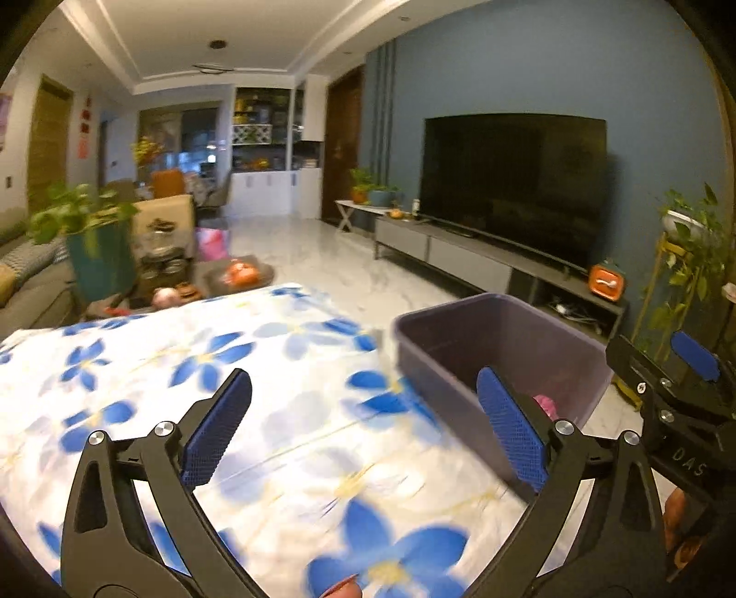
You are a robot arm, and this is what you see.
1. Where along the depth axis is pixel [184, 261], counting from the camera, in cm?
80.5 cm.
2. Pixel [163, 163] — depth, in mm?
3437 mm.
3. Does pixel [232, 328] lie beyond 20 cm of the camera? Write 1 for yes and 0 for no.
1
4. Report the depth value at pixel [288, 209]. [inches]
184.4 in.
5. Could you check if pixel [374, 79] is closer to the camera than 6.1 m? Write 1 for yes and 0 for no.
1
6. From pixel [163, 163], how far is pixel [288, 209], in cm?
251.4 cm.
